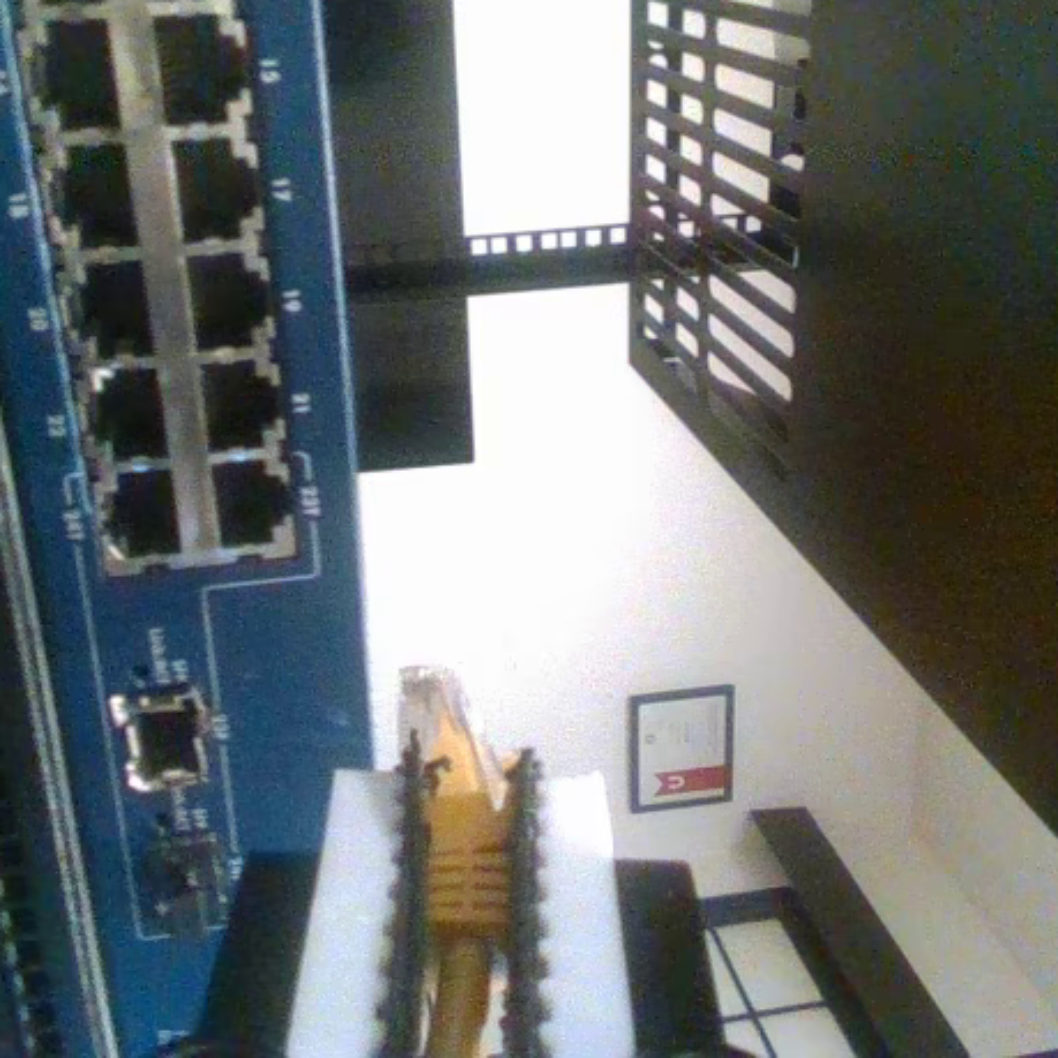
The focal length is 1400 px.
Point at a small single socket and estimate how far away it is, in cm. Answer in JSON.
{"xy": [164, 738], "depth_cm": 20.0}
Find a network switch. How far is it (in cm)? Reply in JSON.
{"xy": [247, 690], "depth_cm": 20.0}
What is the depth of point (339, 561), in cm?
19.5
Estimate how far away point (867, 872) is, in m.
4.41
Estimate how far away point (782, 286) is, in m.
0.61
